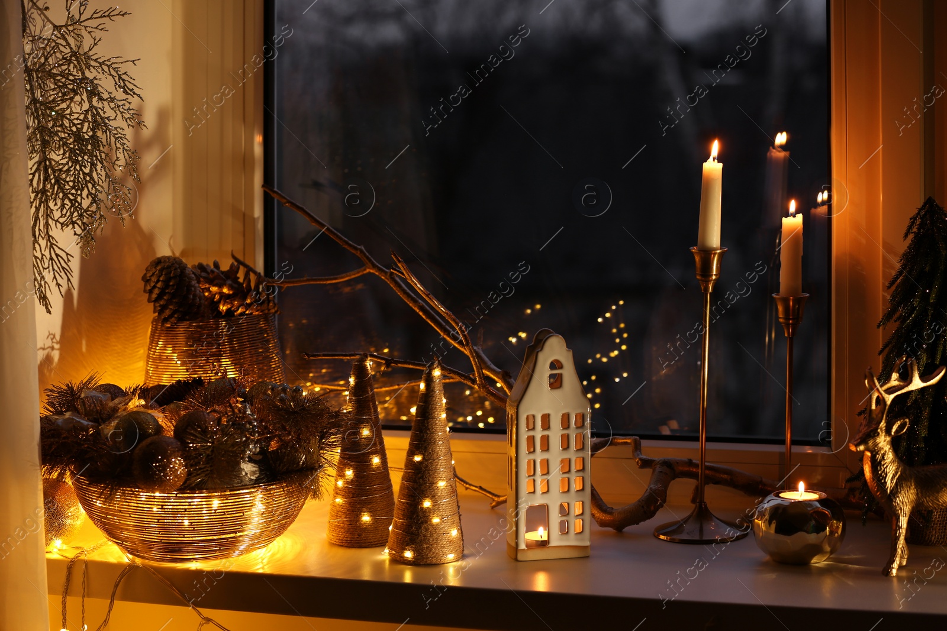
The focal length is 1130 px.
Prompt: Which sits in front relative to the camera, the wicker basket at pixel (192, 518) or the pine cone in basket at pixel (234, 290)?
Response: the wicker basket

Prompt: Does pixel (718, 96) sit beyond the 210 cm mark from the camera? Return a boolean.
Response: False

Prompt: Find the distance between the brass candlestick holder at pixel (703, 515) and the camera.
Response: 115 cm, roughly.

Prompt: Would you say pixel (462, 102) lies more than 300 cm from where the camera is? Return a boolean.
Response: False

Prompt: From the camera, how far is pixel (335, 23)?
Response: About 135 cm from the camera.

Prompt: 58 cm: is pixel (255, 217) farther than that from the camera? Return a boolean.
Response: True

